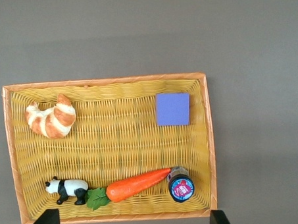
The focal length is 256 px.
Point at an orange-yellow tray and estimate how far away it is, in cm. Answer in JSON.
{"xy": [210, 138], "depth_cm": 48.6}
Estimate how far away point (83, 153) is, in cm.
55.2
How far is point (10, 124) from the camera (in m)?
0.493
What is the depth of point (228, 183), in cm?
56.7
